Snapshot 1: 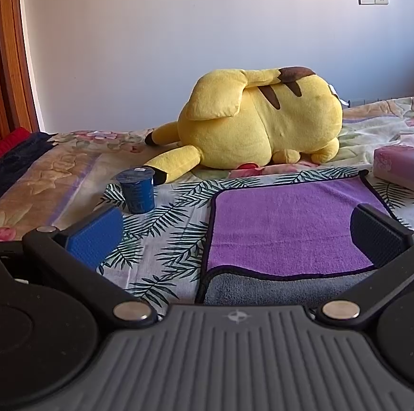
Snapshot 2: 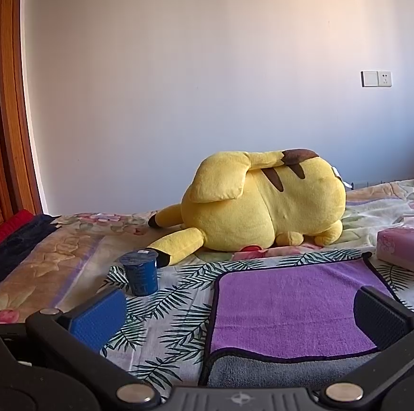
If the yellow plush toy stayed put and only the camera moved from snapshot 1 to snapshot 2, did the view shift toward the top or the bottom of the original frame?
the top

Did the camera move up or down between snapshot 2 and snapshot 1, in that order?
down

